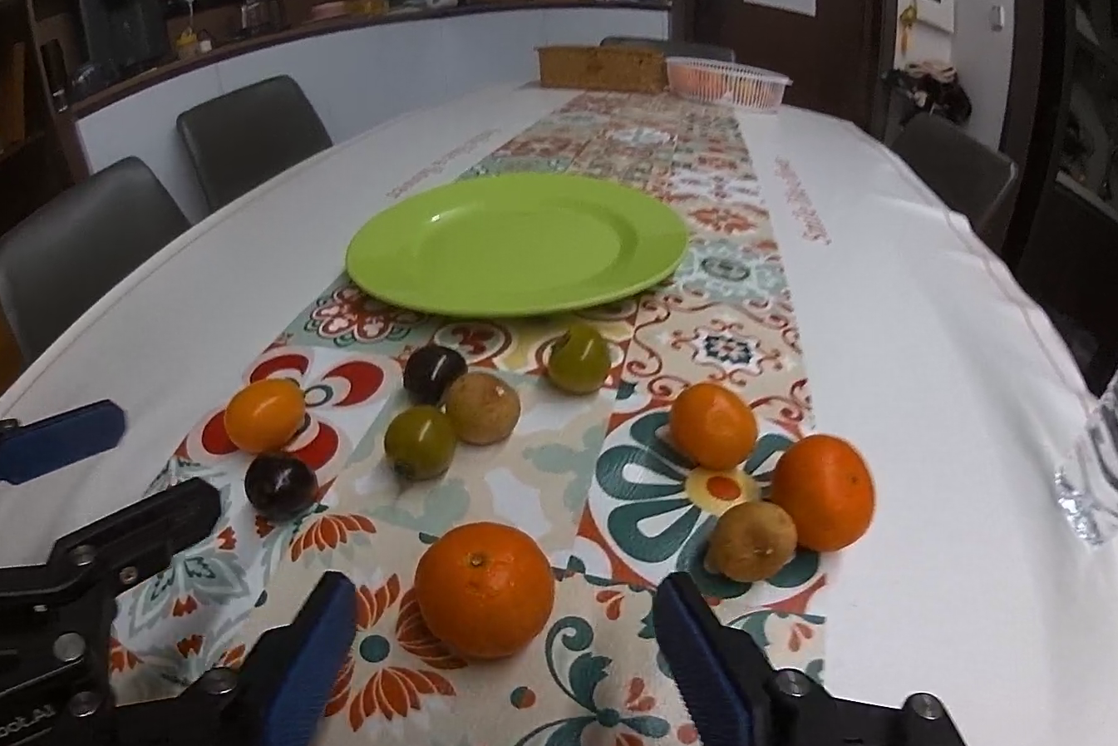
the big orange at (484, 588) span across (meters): 0.039
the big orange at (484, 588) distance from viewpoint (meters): 0.129
